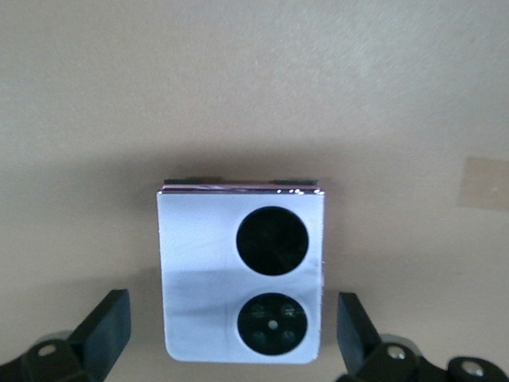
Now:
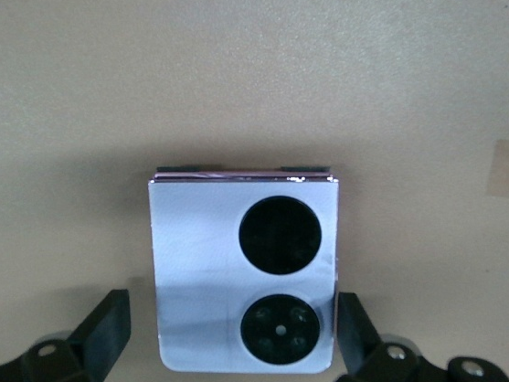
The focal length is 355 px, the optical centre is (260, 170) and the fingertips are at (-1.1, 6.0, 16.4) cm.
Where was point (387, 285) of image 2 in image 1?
[370, 284]
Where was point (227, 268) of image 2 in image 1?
[225, 270]
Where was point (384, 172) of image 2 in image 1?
[366, 184]
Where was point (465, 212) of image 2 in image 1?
[439, 221]
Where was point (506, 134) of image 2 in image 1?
[475, 152]
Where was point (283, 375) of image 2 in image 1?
[275, 365]
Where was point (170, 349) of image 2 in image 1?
[174, 341]
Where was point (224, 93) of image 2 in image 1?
[224, 99]
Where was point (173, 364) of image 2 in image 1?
[176, 354]
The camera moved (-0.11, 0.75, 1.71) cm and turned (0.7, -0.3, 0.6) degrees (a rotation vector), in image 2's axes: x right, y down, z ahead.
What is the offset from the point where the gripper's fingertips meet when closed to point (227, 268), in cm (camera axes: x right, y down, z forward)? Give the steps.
Same point in image 1: (225, 270)
Lens distortion: small
Corrected for the turn = (225, 270) rotated by (-0.7, 0.3, -0.6) degrees = (228, 275)
Disparity in y = 275 - 268 = 7 px, too small to triangulate
Depth: about 13.8 cm
Right of the camera = (x - centre x) * depth / focal length = (227 - 260) * 13.8 / 355 = -1.3 cm
Down from the camera = (y - centre y) * depth / focal length = (268 - 170) * 13.8 / 355 = 3.8 cm
From the fingertips = (right, down, depth) - fingertips = (-1.3, 3.8, 13.8) - (-1.1, 6.0, 16.4) = (-0.2, -2.2, -2.6) cm
If I closed now, would that point be between the fingertips? no
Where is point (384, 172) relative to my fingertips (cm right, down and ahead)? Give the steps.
Same point in image 1: (366, 184)
Lens distortion: small
Corrected for the turn = (366, 184) rotated by (-0.7, 0.3, -0.6) degrees = (368, 187)
Disparity in x = 368 - 384 = -16 px
Pixels from centre = 368 - 260 = 108 px
Depth = (focal length * move right - pixels from centre * move ahead) / disparity = (355 * (-0.11) - 108 * 1.71) / (-16) = (-39.05 - 184.68) / (-16) = -223.73 / (-16) = 14.0 cm
Right of the camera = (x - centre x) * depth / focal length = (384 - 260) * 14.0 / 355 = 4.9 cm
Down from the camera = (y - centre y) * depth / focal length = (172 - 170) * 14.0 / 355 = 0.1 cm
From the fingertips = (right, down, depth) - fingertips = (4.9, 0.1, 14.0) - (-1.1, 6.0, 16.4) = (6.0, -5.9, -2.4) cm
If I closed now, would that point be between the fingertips? no
